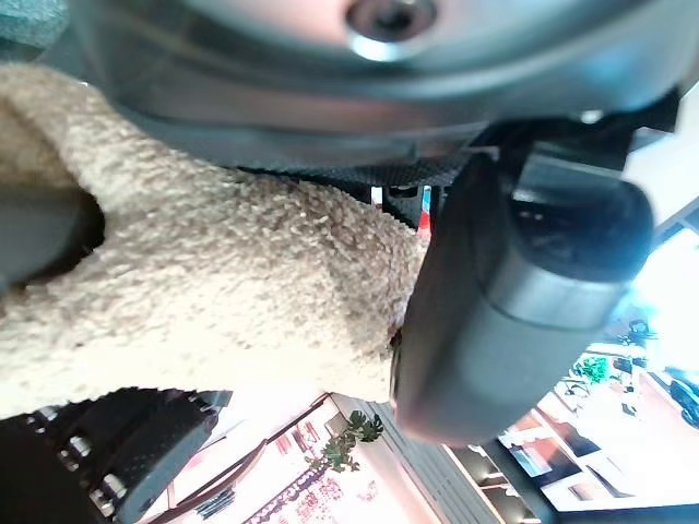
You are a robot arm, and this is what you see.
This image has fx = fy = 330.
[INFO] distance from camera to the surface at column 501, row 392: 0.073 m
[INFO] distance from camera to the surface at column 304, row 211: 0.078 m
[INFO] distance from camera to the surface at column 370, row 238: 0.088 m
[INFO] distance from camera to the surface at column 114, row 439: 0.118 m
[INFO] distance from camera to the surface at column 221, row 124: 0.054 m
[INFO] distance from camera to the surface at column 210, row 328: 0.076 m
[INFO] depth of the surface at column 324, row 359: 0.087 m
